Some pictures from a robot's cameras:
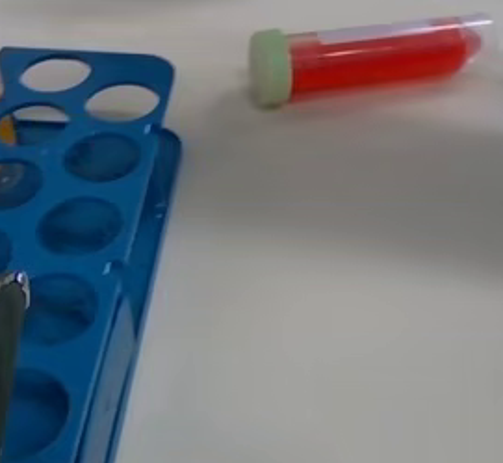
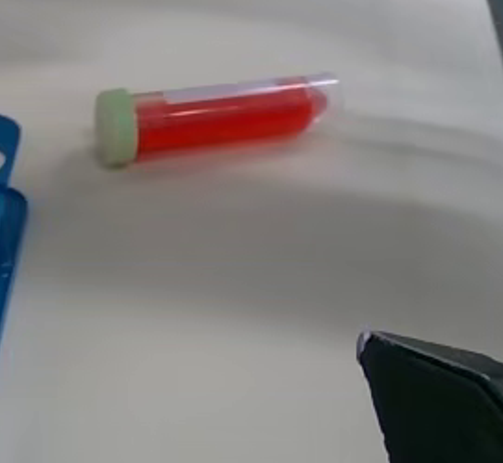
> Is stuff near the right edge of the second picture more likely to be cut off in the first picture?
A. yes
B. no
A. yes
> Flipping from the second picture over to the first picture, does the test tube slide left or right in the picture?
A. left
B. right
B. right
